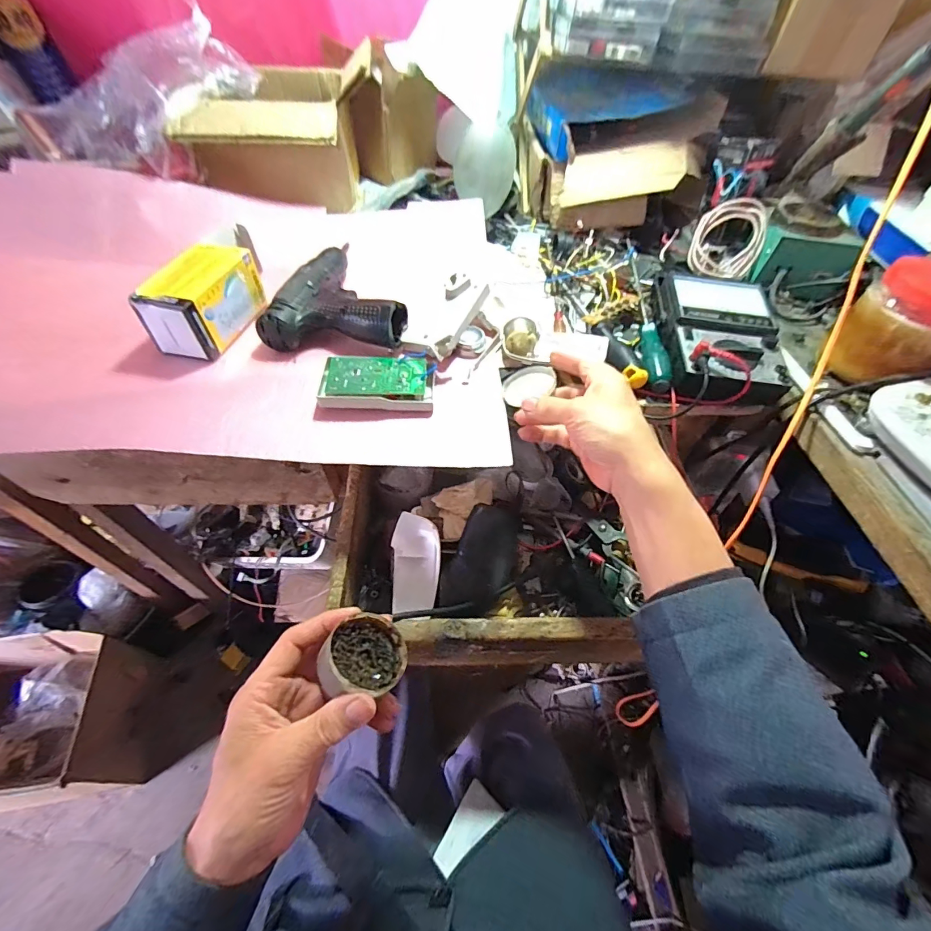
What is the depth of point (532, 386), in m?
0.439
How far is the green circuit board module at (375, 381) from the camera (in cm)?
44.0
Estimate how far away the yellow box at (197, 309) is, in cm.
46.7
